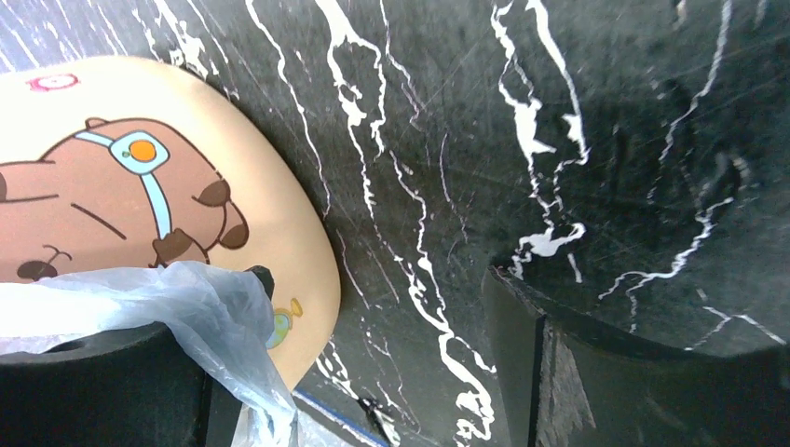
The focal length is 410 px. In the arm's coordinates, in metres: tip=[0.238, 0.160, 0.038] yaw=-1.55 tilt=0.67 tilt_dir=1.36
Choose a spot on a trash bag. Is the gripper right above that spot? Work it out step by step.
Trash bag: pixel (207, 300)
Where the gripper would land: (416, 234)
Offset right in the picture ~ -0.013 m
Offset up in the picture ~ 0.028 m, ignoring height (the point only appears below the landing spot because of the viewpoint)
Picture right, in the arm's axes = (cos(yaw), sin(yaw)) = (cos(-1.55), sin(-1.55)) = (0.021, -1.000)
Picture up, in the arm's axes = (-sin(yaw), cos(yaw)) = (1.000, 0.021)
Move = offset right * picture right + offset up * picture up = -0.013 * (0.021, -1.000) + 0.028 * (1.000, 0.021) = (0.028, 0.014) m
New position = tip + move = (0.238, 0.160) + (0.028, 0.014) = (0.266, 0.174) m
Length of the move = sqrt(0.028**2 + 0.014**2) = 0.031 m
Lined up (within 0.02 m)? 0.031 >= 0.02, so no
